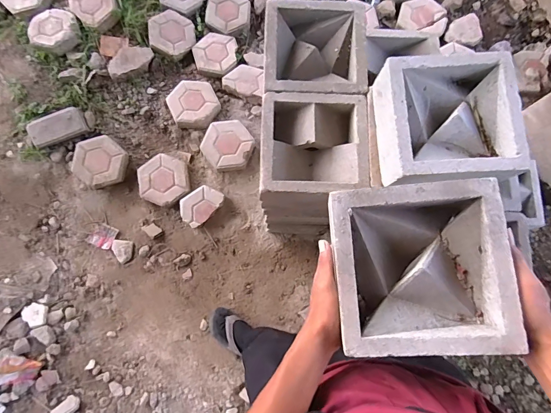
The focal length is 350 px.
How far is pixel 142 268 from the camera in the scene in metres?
1.392

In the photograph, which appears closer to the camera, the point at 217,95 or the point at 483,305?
the point at 483,305

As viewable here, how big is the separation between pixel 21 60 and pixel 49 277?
92.4cm

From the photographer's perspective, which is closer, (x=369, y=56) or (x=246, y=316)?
(x=369, y=56)

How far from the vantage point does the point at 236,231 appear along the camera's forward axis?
1419mm

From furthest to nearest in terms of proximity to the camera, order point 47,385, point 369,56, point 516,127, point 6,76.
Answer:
point 6,76
point 47,385
point 369,56
point 516,127

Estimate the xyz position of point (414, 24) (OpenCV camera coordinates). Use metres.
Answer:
(0.607, -0.798, 1.503)

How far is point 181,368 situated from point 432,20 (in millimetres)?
1763

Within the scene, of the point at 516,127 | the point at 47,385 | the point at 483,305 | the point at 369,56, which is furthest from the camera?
the point at 47,385

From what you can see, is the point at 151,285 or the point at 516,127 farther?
the point at 151,285

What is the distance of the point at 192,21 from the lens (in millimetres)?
1506

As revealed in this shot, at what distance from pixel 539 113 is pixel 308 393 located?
147.9 cm

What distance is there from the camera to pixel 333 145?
68.2cm

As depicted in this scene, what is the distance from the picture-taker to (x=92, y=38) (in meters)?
1.432

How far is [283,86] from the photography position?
2.157 feet

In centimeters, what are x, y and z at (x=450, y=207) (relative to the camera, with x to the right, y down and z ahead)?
(23.4, 0.2, 47.1)

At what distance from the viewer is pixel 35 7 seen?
1.463m

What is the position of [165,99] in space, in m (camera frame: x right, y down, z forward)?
(-0.468, -0.453, 1.447)

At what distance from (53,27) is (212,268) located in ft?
3.946

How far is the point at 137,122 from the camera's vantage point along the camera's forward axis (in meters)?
1.452

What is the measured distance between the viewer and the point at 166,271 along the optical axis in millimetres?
1399

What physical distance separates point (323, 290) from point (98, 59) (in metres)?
1.475

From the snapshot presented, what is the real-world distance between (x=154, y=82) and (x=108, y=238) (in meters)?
0.686
